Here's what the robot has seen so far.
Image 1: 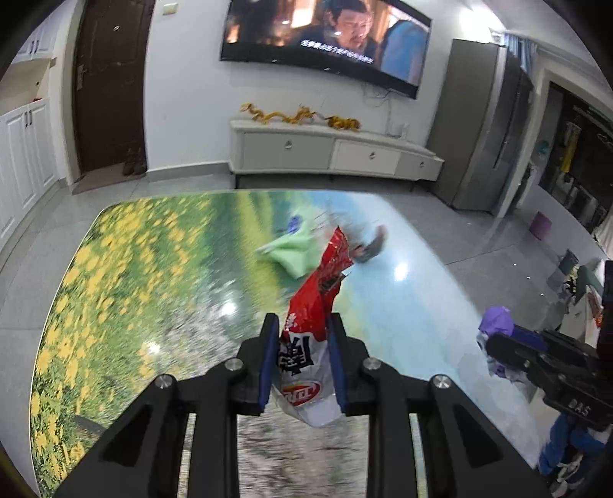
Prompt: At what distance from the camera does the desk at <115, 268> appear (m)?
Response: 0.233

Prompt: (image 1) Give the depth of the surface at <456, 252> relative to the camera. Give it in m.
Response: 1.281

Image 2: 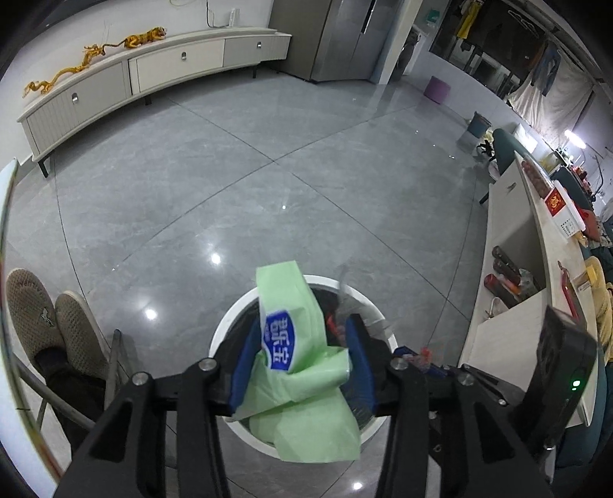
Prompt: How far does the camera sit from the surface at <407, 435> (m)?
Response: 0.044

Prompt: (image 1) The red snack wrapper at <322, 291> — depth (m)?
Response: 0.115

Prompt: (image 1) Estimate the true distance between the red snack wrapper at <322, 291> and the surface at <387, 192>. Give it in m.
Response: 1.865

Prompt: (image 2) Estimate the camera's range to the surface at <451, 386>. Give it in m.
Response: 0.063

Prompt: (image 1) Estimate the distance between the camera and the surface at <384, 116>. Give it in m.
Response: 1.616

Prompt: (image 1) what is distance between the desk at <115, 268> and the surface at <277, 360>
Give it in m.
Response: 0.265

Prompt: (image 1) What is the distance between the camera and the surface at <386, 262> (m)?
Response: 0.321

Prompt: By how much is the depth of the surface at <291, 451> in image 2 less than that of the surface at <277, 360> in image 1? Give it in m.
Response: 0.032

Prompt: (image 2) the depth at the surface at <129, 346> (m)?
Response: 0.420

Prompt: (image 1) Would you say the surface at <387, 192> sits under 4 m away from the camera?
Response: yes

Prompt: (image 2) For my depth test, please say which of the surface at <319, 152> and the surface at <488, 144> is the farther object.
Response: surface at <488, 144>

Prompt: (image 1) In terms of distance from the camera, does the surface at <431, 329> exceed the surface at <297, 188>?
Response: no

